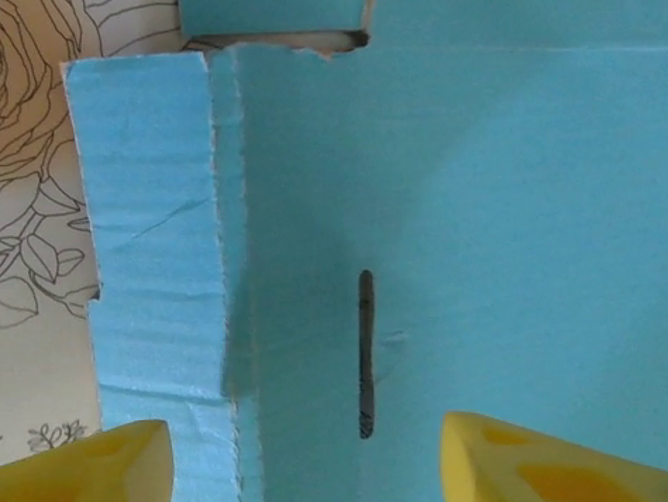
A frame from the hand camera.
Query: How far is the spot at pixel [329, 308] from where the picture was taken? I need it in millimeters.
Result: 111
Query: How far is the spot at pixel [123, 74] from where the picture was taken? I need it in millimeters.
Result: 84
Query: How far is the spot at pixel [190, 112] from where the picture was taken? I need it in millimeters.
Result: 84
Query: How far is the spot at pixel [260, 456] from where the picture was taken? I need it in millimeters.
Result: 105
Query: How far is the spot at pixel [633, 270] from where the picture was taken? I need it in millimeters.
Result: 167
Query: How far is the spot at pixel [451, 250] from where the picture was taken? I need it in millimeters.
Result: 130
